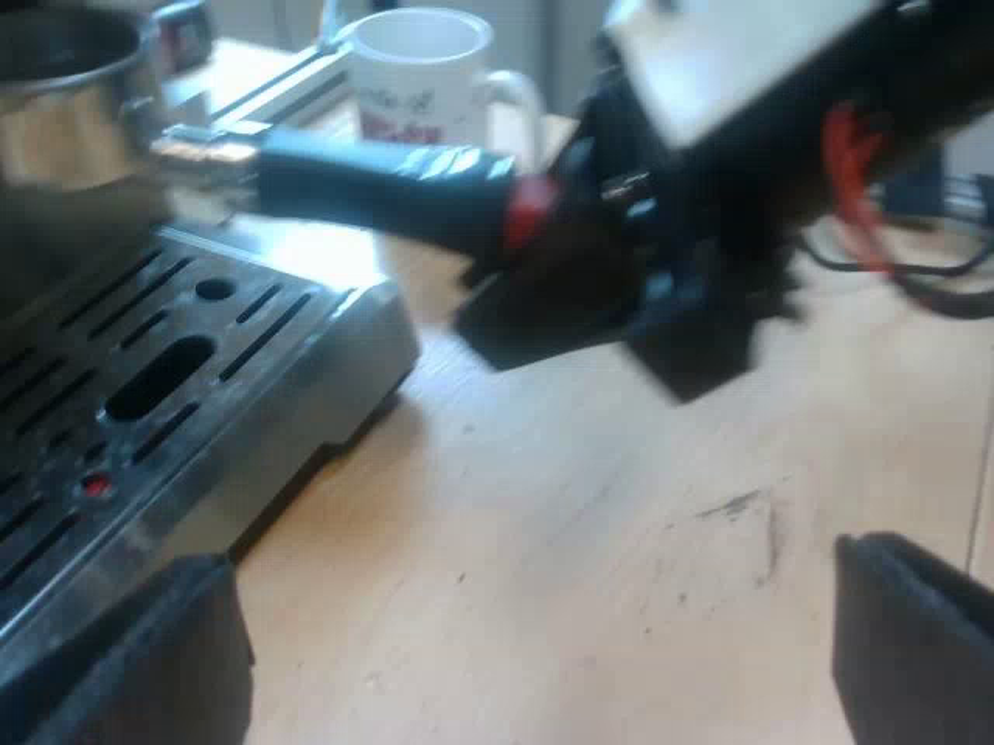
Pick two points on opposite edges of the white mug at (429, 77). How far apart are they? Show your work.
True size ≈ 11.0 cm
Opposite edges: (347, 63), (540, 96)
Size in pixels = √((540 - 347)² + (96 - 63)²) = 196 px
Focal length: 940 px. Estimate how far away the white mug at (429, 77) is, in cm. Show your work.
Distance = focal length · true size / size in pixels = 940 · 11.0 / 196 = 52.8 cm
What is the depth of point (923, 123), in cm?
20.5
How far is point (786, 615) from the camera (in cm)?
35.8
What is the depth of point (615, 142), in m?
0.23
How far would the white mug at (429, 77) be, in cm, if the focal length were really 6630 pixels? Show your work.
Distance = focal length · true size / size in pixels = 6630 · 11.0 / 196 = 372.1 cm
